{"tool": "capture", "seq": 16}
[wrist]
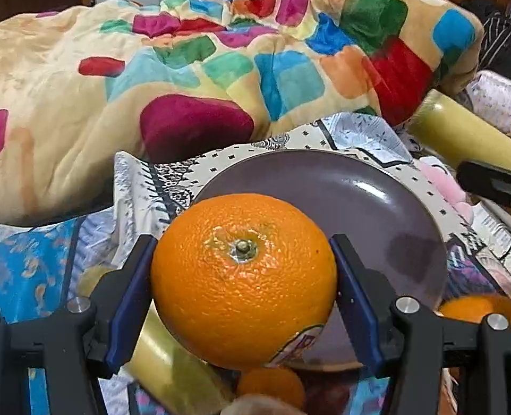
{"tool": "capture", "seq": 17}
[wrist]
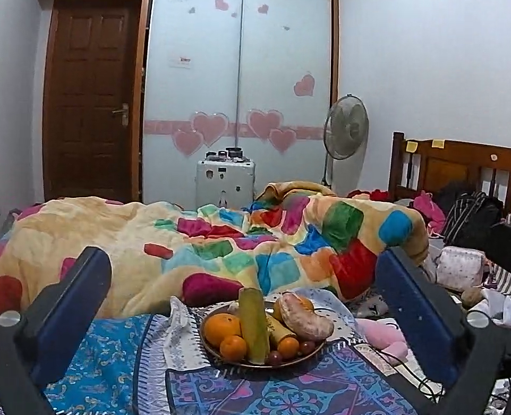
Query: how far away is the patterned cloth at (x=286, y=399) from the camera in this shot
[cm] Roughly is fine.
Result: 36
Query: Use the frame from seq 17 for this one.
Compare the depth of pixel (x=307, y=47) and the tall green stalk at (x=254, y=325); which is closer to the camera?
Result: tall green stalk at (x=254, y=325)
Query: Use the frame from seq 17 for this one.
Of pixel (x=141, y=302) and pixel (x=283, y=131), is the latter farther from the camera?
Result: yes
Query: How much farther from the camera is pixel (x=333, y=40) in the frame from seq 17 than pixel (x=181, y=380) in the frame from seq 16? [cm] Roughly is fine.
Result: 218
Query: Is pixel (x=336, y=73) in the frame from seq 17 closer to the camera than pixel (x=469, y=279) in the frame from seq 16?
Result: no
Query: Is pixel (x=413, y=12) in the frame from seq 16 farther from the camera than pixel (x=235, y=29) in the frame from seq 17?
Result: no
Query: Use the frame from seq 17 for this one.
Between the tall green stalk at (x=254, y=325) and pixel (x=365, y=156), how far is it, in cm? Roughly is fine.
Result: 197
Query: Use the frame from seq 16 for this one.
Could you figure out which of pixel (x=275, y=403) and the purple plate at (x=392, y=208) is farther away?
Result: purple plate at (x=392, y=208)
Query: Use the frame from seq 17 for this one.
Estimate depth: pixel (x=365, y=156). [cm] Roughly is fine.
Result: 217
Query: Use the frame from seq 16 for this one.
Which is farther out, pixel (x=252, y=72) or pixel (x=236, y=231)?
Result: pixel (x=252, y=72)
